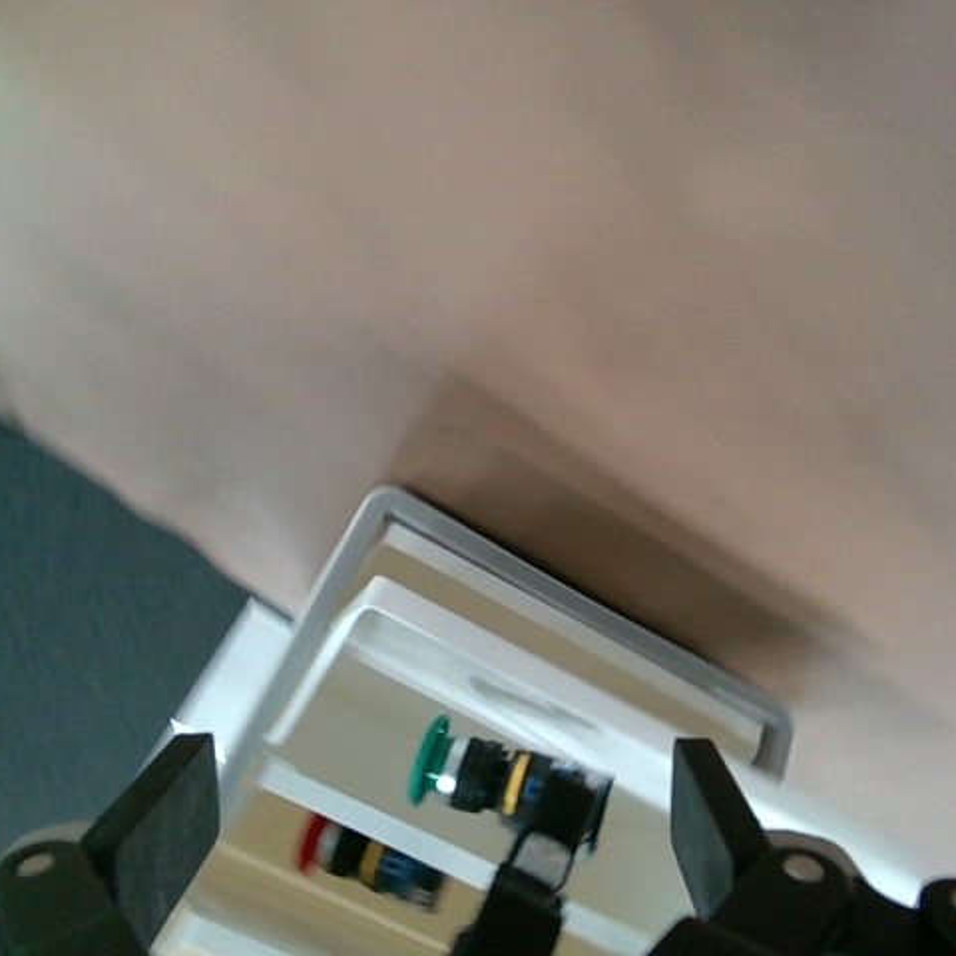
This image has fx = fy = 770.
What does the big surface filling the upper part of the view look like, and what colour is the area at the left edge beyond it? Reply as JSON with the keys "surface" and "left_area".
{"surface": "plain pinkish-beige", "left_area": "dark blue-grey"}
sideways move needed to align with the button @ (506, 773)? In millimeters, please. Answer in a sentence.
The left/right displacement of the button @ (506, 773) relative to the tool tip is 16 millimeters right.
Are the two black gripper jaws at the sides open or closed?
Wide open
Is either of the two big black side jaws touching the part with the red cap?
No, neither is
